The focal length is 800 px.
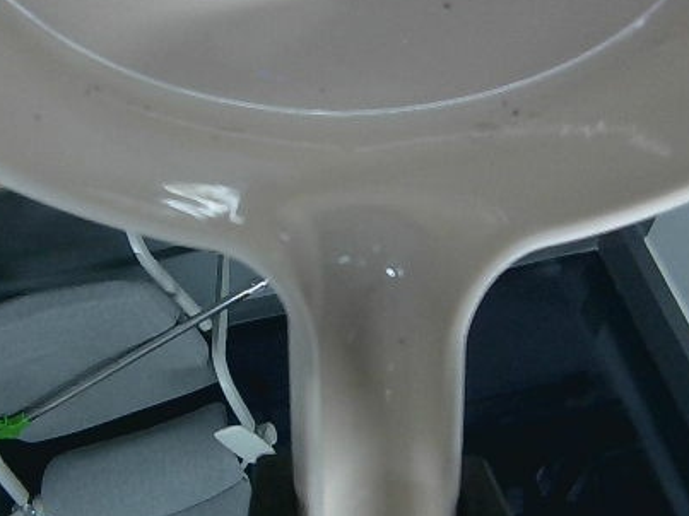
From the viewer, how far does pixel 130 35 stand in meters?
0.180

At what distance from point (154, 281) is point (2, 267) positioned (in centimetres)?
54.5

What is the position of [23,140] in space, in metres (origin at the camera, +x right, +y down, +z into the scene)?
(-0.057, -0.021, 0.140)

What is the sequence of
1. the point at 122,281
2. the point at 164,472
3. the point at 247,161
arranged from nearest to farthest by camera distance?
1. the point at 247,161
2. the point at 122,281
3. the point at 164,472

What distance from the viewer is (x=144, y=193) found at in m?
0.144

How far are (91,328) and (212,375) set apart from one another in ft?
0.894

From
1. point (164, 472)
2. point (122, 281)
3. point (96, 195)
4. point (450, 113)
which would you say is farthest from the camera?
point (164, 472)

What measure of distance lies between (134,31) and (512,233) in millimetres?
96

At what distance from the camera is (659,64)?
0.176 metres

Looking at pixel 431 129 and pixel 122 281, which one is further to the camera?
pixel 122 281

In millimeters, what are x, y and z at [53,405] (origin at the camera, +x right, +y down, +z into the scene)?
(-536, 273, 1447)

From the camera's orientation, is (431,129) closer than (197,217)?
No

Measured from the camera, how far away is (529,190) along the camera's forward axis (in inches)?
6.15

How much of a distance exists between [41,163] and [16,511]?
158.9 cm

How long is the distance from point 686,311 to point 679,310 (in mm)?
15

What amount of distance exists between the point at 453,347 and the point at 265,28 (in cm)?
8.8

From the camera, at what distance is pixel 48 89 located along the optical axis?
6.27 inches

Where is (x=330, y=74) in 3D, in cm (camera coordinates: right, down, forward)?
(-0.3, -4.3, 18.8)

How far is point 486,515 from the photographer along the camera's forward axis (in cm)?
12.6

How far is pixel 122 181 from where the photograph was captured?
5.70 inches

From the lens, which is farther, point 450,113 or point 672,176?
point 450,113

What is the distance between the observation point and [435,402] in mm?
143

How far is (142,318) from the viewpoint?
4.315 ft
